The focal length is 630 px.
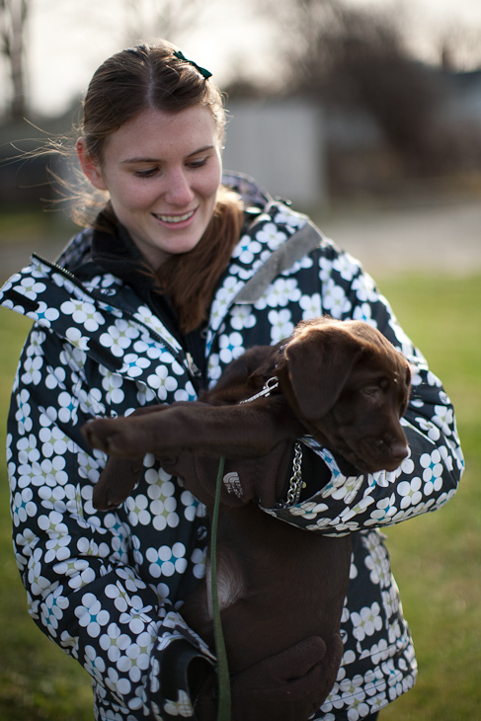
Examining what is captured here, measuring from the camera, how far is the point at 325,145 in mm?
24750

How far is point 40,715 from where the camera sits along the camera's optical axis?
3.01m

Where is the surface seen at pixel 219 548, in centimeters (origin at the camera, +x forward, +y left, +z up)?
(204, 7, -61)

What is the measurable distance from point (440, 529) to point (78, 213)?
133 inches

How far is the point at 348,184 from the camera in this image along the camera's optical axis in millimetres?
24734

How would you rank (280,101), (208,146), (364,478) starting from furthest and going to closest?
(280,101) > (208,146) > (364,478)

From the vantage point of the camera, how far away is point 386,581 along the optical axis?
217cm

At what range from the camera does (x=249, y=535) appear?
6.57 feet

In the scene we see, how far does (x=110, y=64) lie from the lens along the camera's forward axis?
2195 mm

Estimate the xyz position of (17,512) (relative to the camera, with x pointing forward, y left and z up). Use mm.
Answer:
(1941, 690, -469)

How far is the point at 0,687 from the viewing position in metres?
3.18

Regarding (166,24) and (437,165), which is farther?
(437,165)

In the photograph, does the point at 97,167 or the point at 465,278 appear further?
the point at 465,278

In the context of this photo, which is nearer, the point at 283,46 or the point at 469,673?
the point at 469,673

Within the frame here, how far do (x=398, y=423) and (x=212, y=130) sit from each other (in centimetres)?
122

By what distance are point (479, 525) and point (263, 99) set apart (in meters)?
23.9

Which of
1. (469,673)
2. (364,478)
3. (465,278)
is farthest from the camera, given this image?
(465,278)

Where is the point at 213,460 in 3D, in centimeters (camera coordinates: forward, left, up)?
(191, 8, -30)

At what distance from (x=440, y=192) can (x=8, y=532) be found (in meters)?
23.9

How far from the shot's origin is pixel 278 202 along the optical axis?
8.38ft

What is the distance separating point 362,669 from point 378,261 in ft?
39.9

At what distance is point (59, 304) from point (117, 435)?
0.64 m

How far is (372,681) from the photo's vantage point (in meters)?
2.01
